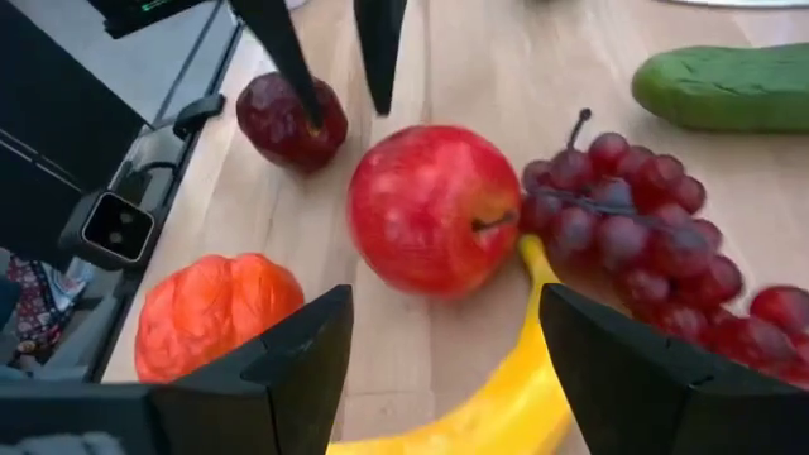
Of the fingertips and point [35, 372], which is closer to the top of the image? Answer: the fingertips
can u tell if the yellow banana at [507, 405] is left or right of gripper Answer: right
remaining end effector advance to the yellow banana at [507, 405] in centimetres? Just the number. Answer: 2.0
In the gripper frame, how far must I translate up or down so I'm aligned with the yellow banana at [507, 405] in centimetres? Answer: 5.5 down
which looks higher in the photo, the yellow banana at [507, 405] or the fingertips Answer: the fingertips
